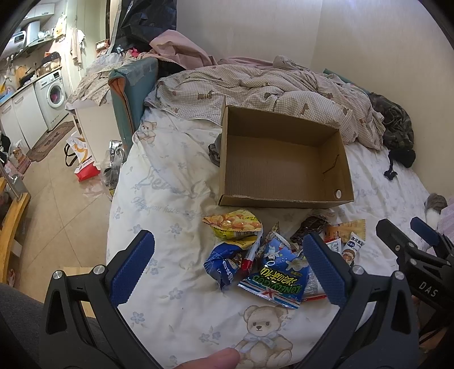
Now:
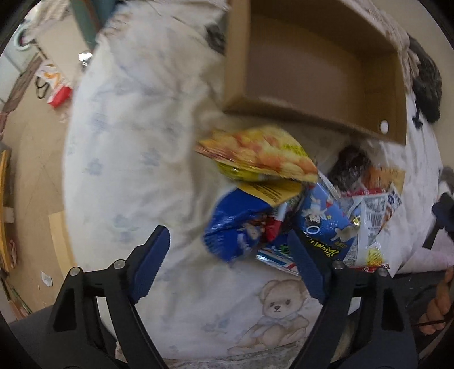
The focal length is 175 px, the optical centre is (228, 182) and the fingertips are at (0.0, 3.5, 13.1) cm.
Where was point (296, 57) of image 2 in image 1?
[265, 162]
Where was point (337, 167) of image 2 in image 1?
[298, 232]
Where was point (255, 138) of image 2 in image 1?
[231, 215]
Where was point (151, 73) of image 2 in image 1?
[174, 178]
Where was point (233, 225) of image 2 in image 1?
[220, 257]
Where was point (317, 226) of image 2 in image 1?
[273, 261]
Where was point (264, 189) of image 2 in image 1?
[237, 241]
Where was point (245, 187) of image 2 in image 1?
[228, 241]
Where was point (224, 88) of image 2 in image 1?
[218, 191]
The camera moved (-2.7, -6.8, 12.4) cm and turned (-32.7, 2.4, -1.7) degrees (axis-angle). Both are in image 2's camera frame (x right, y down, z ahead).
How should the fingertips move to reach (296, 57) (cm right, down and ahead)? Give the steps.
Match in image 1: (265, 162)
Lens distortion: too large to triangulate
Depth: about 19.8 cm
Right of the camera: about 10.2 cm
Down from the camera: about -18.6 cm
Offset = (right, down, depth) - fingertips = (10.2, -18.6, 19.8) - (0.0, 3.5, 13.1) = (10.2, -22.1, 6.7) cm
Between the fingers? no
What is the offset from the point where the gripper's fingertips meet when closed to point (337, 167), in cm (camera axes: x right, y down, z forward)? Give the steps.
Match in image 1: (298, 232)
Lens distortion: too large to triangulate
Depth: about 20.9 cm
Right of the camera: about 15.3 cm
Down from the camera: about -2.0 cm
Offset = (right, down, depth) - fingertips = (15.3, -2.0, 20.9) - (0.0, 3.5, 13.1) = (15.3, -5.5, 7.8) cm
Between the fingers? no
